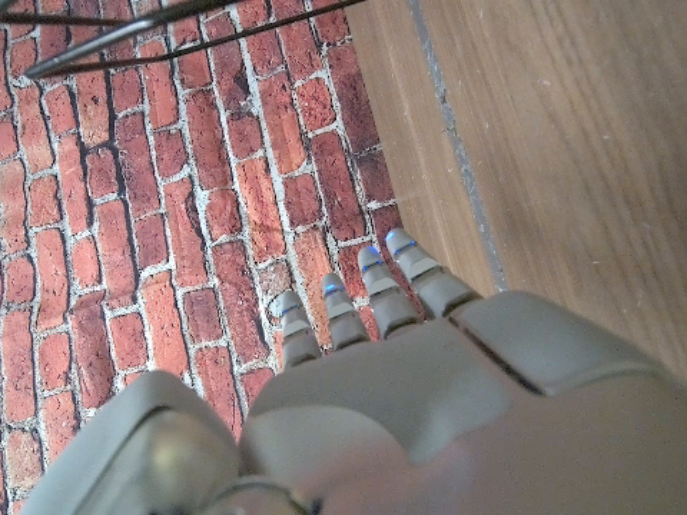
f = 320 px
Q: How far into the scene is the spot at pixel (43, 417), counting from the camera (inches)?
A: It's 20.7 in away.
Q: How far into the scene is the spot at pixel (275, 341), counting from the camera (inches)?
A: It's 20.7 in away.
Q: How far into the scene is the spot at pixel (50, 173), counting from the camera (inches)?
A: It's 23.4 in away.
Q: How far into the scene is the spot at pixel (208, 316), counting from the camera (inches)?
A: It's 21.2 in away.
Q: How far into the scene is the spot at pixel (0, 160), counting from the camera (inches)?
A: It's 23.9 in away.
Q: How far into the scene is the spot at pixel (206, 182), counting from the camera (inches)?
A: It's 22.5 in away.
